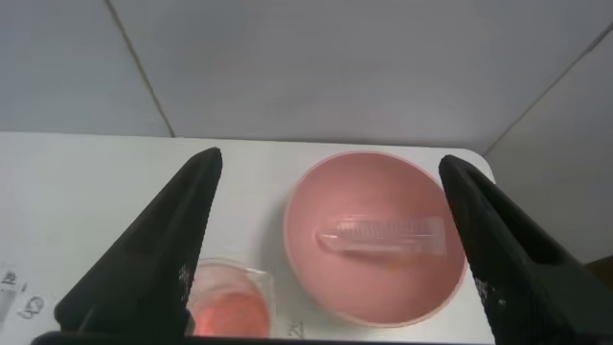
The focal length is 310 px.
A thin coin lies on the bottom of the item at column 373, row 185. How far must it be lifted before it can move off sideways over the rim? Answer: About 69 mm
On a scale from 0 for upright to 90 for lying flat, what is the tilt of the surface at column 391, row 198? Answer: About 35 deg
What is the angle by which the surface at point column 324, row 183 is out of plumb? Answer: About 24 deg
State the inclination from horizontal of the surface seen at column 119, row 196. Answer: About 0 deg
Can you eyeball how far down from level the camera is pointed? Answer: About 59 deg
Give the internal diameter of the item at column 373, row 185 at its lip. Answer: About 140 mm
